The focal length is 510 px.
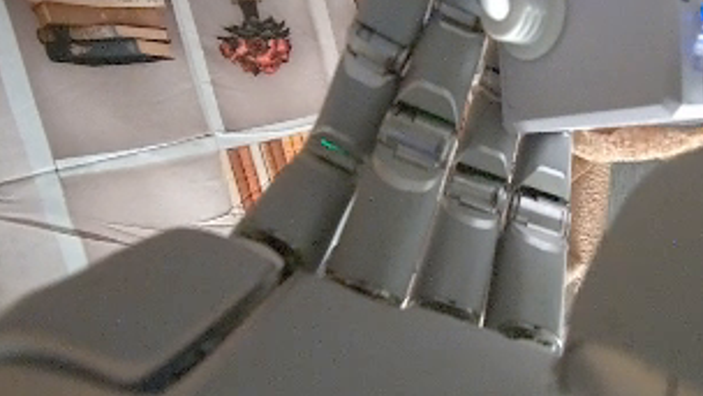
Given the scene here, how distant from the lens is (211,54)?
688mm

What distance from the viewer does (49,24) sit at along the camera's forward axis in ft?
1.95

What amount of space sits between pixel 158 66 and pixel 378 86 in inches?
23.36

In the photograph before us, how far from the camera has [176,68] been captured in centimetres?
66.5

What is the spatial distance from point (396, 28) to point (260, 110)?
62.5 cm

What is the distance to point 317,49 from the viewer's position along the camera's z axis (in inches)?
30.31

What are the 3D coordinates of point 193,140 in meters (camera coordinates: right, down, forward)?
(-0.174, -0.063, 0.673)

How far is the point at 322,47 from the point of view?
2.539ft

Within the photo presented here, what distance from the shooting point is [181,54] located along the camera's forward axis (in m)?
0.67

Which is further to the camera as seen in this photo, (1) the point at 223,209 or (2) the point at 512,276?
(1) the point at 223,209

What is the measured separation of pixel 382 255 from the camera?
0.340ft

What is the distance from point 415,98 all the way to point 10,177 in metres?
0.58

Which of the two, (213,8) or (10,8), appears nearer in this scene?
(10,8)

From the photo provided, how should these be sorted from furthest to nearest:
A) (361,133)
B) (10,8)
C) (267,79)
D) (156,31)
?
(267,79) → (156,31) → (10,8) → (361,133)

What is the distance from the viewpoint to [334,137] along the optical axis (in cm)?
11.1

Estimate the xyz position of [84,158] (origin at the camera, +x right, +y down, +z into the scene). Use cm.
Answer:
(-26.0, -3.8, 61.8)

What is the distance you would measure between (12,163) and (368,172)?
575 mm

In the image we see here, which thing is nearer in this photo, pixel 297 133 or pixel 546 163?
pixel 546 163

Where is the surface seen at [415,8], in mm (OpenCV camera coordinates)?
(14, -38, 112)

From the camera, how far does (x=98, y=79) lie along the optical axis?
2.036ft

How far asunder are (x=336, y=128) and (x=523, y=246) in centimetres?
5.3

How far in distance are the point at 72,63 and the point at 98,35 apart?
0.04 metres

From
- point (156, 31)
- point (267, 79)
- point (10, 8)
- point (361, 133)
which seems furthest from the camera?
point (267, 79)
